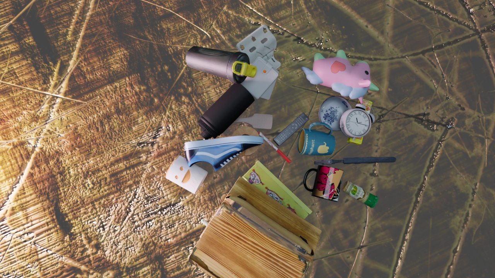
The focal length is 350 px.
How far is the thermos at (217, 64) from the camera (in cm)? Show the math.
Edge pixels: (186, 51), (248, 64)
True span across the view ≈ 19.6 cm
Span in pixels = √((248 − 186)² + (64 − 51)²) = 63 px
Depth = focal length × true span / span in pixels = 350 × 19.6 / 63 = 108.9 cm
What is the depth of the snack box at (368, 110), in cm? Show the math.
Edge pixels: (366, 99), (353, 143)
True span across the view ≈ 15.0 cm
Span in pixels = √((366 − 353)² + (143 − 99)²) = 46 px
Depth = focal length × true span / span in pixels = 350 × 15.0 / 46 = 114.1 cm
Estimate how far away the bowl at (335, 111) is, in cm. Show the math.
Edge pixels: (346, 100), (331, 129)
True span across the view ≈ 10.7 cm
Span in pixels = √((346 − 331)² + (129 − 100)²) = 33 px
Depth = focal length × true span / span in pixels = 350 × 10.7 / 33 = 113.5 cm
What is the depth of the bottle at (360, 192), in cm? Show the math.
Edge pixels: (343, 185), (376, 203)
True span across the view ≈ 12.1 cm
Span in pixels = √((376 − 343)² + (203 − 185)²) = 38 px
Depth = focal length × true span / span in pixels = 350 × 12.1 / 38 = 111.4 cm
